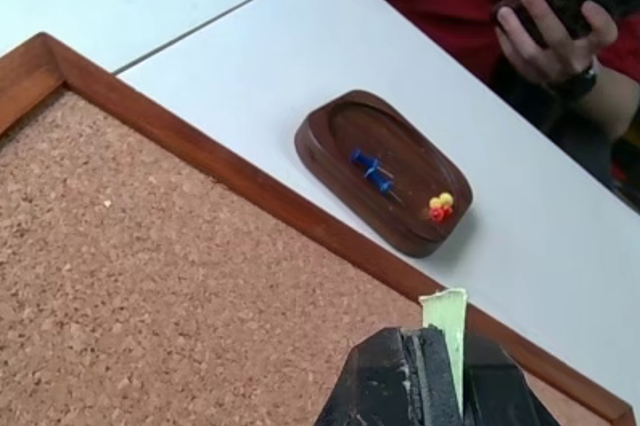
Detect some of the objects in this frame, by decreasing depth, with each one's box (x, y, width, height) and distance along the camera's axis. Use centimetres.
- blue push pin: [351, 148, 49, 55], 30.2 cm
- brown wooden tray: [294, 90, 179, 167], 29.2 cm

